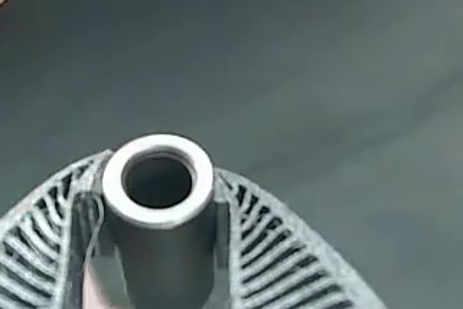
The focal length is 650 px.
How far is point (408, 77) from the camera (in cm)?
26.7
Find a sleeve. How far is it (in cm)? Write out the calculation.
Location: (156, 238)
Edge pixels: (106, 229), (216, 225)
Apparent span = √((216 - 106)² + (229 - 225)²) = 110 px
Actual span ≈ 2.0 cm
Depth = focal length · actual span / apparent span = 650 · 2.0 / 110 = 11.8 cm
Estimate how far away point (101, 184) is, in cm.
12.0
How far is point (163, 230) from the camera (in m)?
0.112
